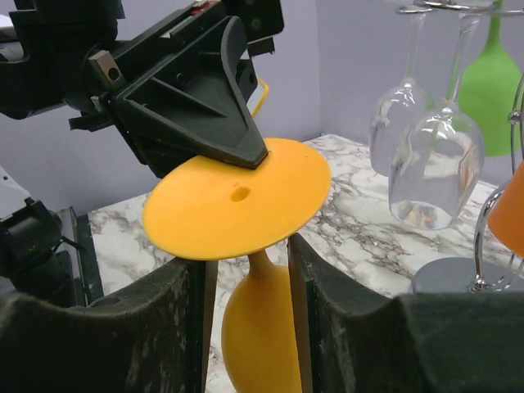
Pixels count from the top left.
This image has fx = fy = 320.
the orange cup lateral side relative to the gripper = Right.
approach-axis distance from the fingertips to the orange cup = 0.050 meters.
